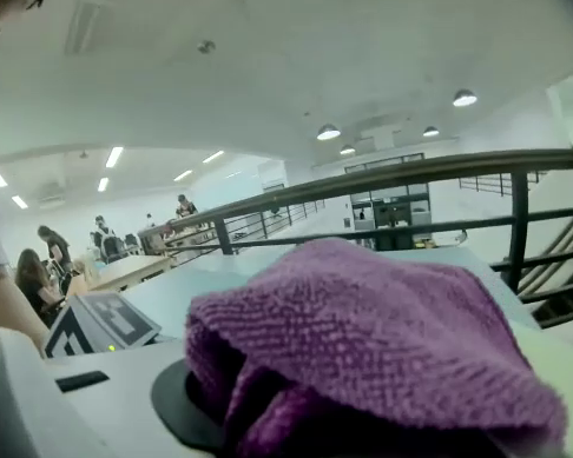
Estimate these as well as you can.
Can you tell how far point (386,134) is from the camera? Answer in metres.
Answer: 4.83
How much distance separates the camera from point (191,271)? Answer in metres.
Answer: 0.73
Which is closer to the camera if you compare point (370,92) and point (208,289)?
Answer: point (208,289)
